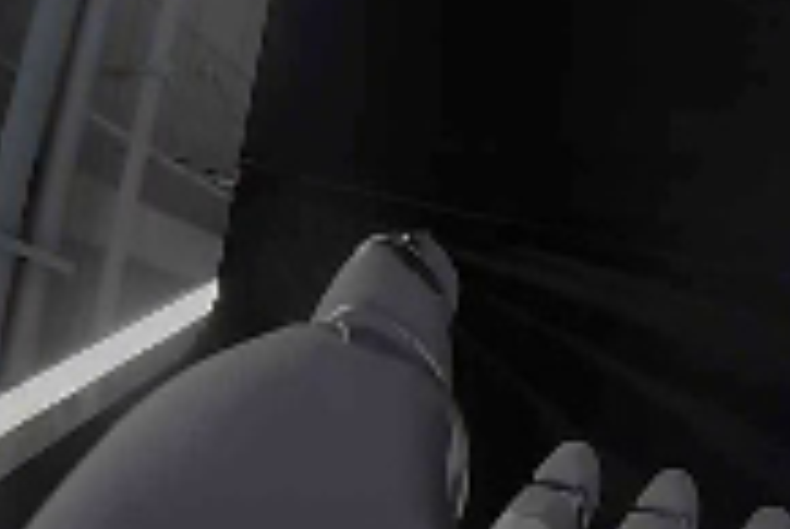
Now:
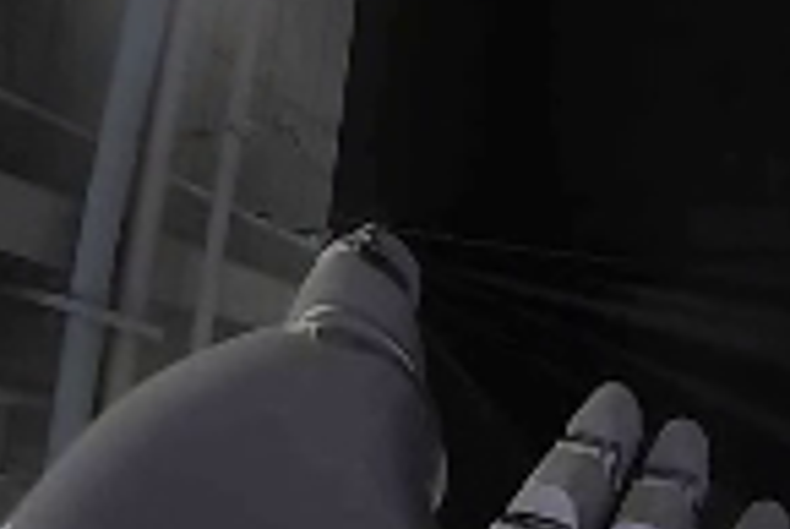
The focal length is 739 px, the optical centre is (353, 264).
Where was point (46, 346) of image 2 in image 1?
out of view
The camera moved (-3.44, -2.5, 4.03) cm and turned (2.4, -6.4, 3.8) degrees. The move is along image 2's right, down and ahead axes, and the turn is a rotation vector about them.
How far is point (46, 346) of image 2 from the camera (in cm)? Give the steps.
Match in image 1: out of view, so can't triangulate
Depth ≈ 250.7 cm
